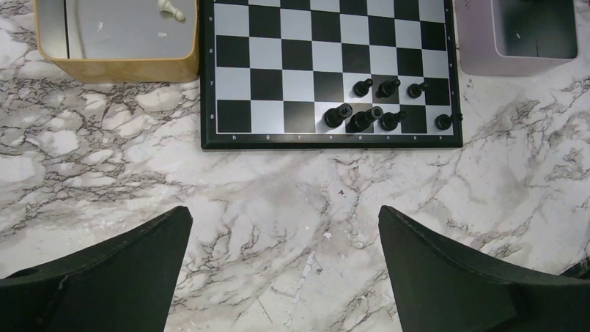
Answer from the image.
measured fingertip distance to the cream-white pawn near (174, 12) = 26 cm
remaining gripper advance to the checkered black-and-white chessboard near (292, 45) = 22 cm
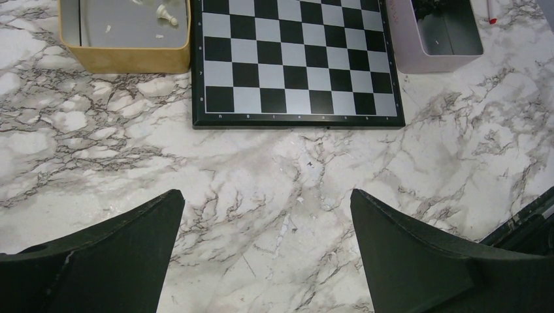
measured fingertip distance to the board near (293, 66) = 25 cm
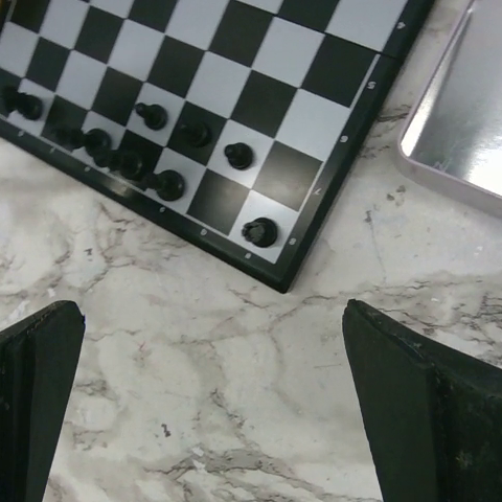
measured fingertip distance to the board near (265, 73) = 17 cm
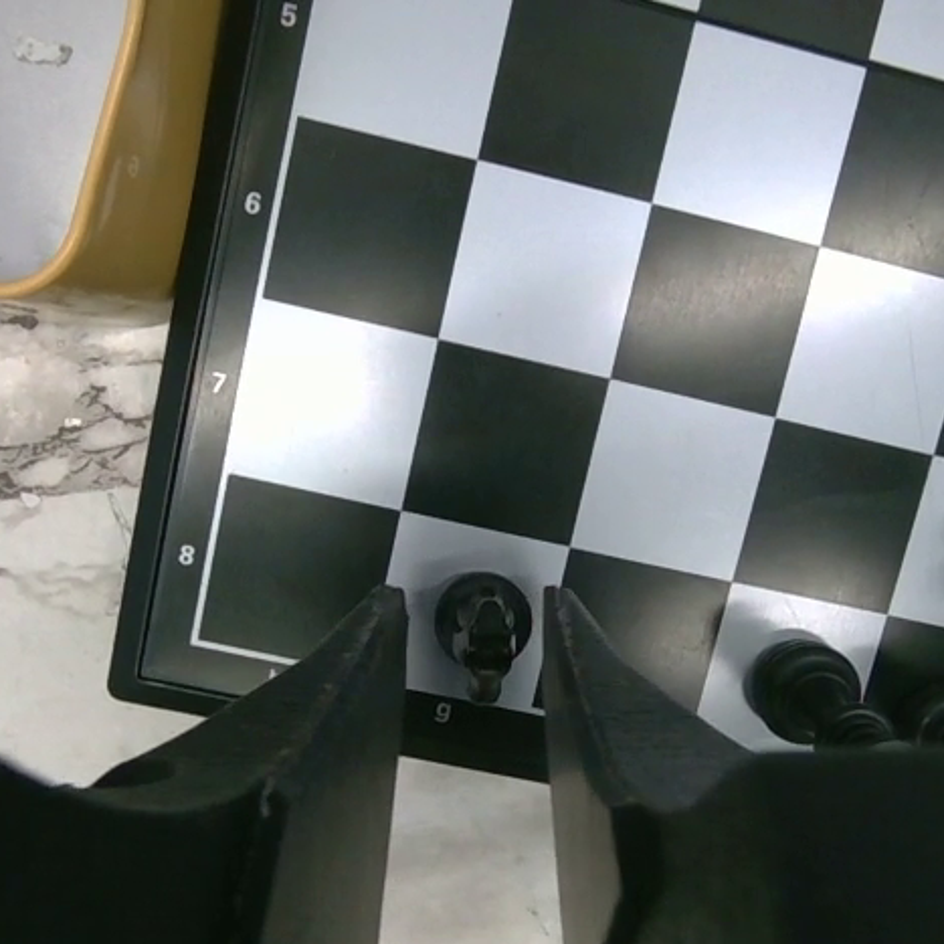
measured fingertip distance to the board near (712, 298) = 7 cm
